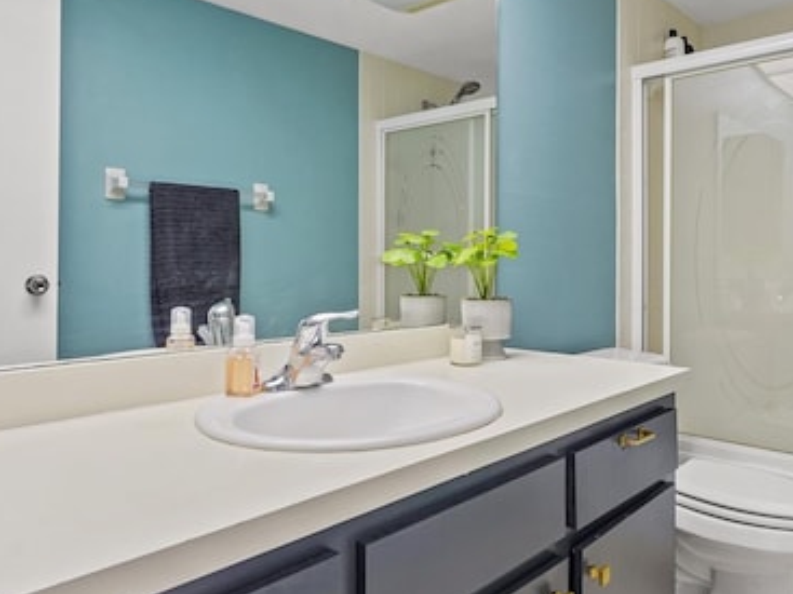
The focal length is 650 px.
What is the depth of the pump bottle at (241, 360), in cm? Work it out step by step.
Edges: (241, 314), (241, 396)
Real span: about 15.0 cm
Span in the image = 396 - 314 = 82 px
Distance = focal length * real span / span in the image = 650 * 15.0 / 82 = 118.9 cm
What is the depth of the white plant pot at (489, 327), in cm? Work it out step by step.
Edges: (485, 298), (486, 359)
Real span: about 15.9 cm
Span in the image = sqrt((486 - 485)^2 + (359 - 298)^2) = 61 px
Distance = focal length * real span / span in the image = 650 * 15.9 / 61 = 169.4 cm
